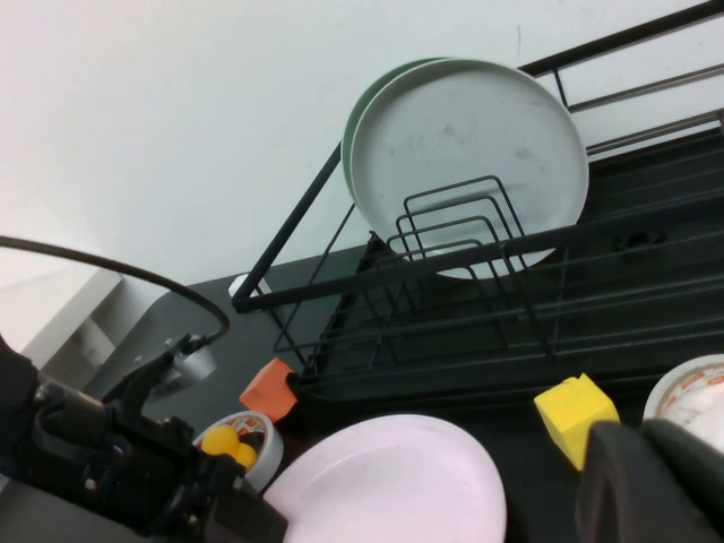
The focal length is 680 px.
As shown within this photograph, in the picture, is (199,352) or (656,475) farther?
(199,352)

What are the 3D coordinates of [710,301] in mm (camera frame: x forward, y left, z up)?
(478, -242, -10)

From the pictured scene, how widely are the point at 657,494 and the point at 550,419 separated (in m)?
0.352

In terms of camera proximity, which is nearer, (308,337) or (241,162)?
(308,337)

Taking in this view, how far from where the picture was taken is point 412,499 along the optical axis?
1.475 feet

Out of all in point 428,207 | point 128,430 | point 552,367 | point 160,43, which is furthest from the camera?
point 160,43

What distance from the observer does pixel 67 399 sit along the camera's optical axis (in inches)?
14.97

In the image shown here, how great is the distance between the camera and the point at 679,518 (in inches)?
3.34

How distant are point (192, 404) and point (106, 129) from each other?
1.244 ft

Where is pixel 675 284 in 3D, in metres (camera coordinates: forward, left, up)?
(0.496, -0.226, 0.001)

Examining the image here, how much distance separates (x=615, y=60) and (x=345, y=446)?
41.8 cm

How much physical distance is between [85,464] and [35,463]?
0.082 feet

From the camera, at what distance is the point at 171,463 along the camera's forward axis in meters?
0.412

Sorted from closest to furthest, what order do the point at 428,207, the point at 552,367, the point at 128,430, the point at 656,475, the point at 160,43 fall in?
the point at 656,475, the point at 128,430, the point at 552,367, the point at 428,207, the point at 160,43

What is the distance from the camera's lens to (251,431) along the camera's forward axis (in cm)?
57.1

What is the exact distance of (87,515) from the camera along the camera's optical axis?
1.957 ft

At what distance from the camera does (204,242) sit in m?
0.903

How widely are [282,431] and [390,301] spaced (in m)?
0.150

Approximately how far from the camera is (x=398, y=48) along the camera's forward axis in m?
0.665

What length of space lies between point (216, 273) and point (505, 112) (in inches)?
20.20

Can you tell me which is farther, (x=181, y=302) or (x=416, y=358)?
(x=181, y=302)

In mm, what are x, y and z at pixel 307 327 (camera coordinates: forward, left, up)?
(678, 52, -41)

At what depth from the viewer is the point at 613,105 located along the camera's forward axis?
65.0cm
